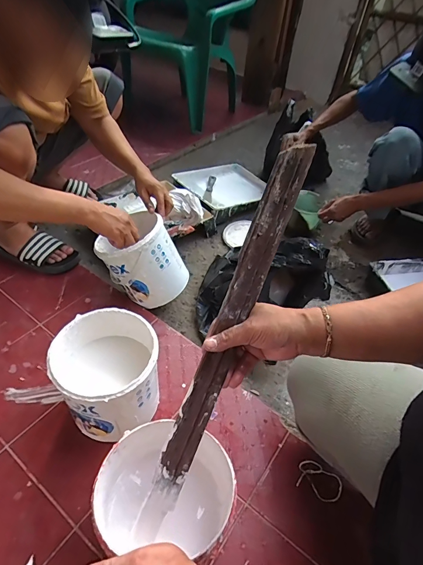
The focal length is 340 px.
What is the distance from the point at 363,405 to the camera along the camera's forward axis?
18.71 inches

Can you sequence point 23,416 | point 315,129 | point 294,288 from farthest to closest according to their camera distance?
point 315,129, point 294,288, point 23,416

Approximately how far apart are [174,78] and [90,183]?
63.6cm

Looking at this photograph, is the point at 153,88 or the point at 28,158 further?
the point at 153,88

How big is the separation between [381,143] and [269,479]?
91.0 centimetres

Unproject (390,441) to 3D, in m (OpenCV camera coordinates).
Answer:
(0.234, 0.208, 0.438)

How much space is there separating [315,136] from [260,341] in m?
1.062

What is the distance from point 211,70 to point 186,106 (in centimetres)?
24.6

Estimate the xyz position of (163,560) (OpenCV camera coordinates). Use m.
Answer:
(-0.051, 0.292, 0.354)

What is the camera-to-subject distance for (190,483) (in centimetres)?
52.6

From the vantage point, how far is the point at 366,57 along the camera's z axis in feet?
6.914

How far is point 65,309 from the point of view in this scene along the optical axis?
32.70 inches

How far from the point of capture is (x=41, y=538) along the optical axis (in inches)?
20.71

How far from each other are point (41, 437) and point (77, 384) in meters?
0.199

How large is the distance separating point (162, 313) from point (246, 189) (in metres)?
0.708

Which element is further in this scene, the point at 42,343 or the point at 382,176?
the point at 382,176

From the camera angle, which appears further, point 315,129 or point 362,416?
point 315,129

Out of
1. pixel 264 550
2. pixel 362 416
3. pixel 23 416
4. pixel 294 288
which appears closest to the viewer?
pixel 362 416

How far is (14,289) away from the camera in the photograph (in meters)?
0.868

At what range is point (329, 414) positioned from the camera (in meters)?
0.507

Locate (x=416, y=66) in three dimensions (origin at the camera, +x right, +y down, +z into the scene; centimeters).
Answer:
(48.7, -51.1, 79.6)

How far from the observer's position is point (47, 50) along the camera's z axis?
765 mm

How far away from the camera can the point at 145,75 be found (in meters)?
1.553
